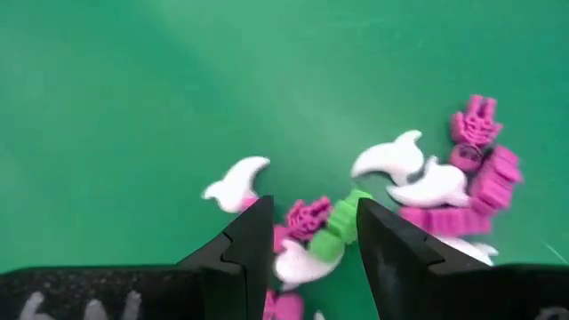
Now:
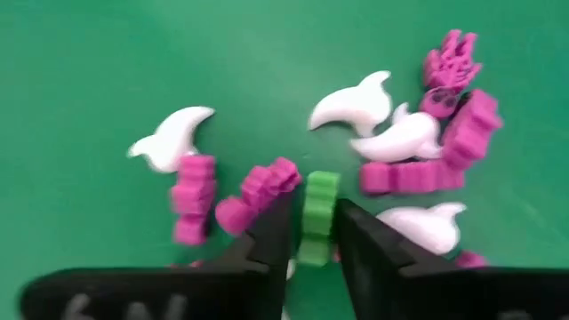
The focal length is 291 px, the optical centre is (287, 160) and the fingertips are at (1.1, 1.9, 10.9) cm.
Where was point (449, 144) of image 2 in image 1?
[475, 194]
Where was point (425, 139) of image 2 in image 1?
[454, 188]
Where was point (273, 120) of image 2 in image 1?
[320, 169]
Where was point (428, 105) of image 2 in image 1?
[456, 159]
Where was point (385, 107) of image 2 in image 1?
[417, 161]
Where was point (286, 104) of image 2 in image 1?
[331, 156]
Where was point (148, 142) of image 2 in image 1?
[218, 187]
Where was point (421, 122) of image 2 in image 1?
[450, 173]
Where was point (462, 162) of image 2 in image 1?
[488, 209]
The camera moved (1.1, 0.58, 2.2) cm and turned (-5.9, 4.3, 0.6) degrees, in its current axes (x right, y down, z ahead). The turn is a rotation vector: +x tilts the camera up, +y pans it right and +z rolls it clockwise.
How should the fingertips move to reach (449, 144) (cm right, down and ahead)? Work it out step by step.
In image 1: (475, 194)
Lens distortion: small
With the camera's turn undone = (475, 194) rotated by (5.9, -4.3, -0.6) degrees = (445, 161)
Shift in y = 161 - 144 = 17 px
Pixels from centre = 161 - 160 = 1 px
Depth = (focal length · move down - pixels from centre · move ahead) / shift = (291 · 0.58 - 1 · 2.2) / 17 = (168.78 - 2.2) / 17 = 166.58 / 17 = 9.8 cm
Right of the camera = (x - centre x) · depth / focal length = (449 - 287) · 9.8 / 291 = 5.5 cm
Down from the camera = (y - centre y) · depth / focal length = (144 - 160) · 9.8 / 291 = -0.5 cm
From the fingertips = (right, down, depth) - fingertips = (5.5, -0.5, 9.8) - (1.1, 1.9, 10.9) = (4.4, -2.4, -1.1) cm
Would the fingertips close on that exact spot? no
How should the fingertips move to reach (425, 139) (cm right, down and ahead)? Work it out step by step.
In image 1: (454, 188)
Lens distortion: small
With the camera's turn undone = (454, 188) rotated by (5.9, -4.3, -0.6) degrees = (426, 156)
Shift in y = 156 - 139 = 17 px
Pixels from centre = 156 - 160 = -4 px
Depth = (focal length · move down - pixels from centre · move ahead) / shift = (291 · 0.58 - (-4) · 2.2) / 17 = (168.78 - (-8.8)) / 17 = 177.58 / 17 = 10.4 cm
Right of the camera = (x - centre x) · depth / focal length = (425 - 287) · 10.4 / 291 = 4.9 cm
Down from the camera = (y - centre y) · depth / focal length = (139 - 160) · 10.4 / 291 = -0.8 cm
From the fingertips = (right, down, depth) - fingertips = (4.9, -0.8, 10.4) - (1.1, 1.9, 10.9) = (3.8, -2.7, -0.5) cm
Would the fingertips close on that exact spot? no
